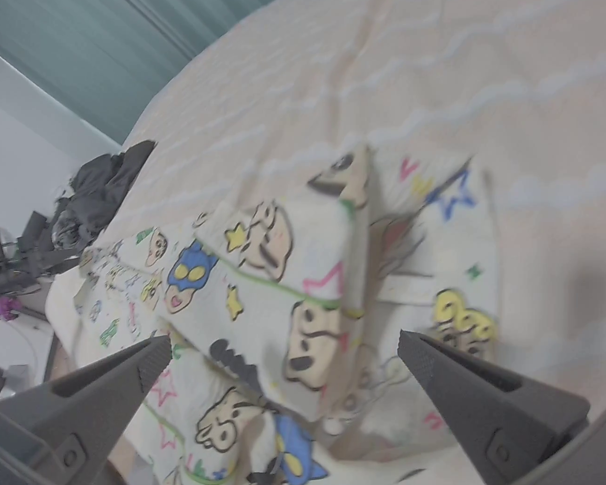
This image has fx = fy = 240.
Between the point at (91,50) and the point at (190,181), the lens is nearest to the point at (190,181).
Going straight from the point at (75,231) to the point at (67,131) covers 90.7 inches.
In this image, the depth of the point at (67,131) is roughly 63.4 inches.
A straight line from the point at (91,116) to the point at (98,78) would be 22.7 inches long.
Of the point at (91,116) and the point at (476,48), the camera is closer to the point at (476,48).
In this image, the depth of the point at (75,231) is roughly 20.7 inches.
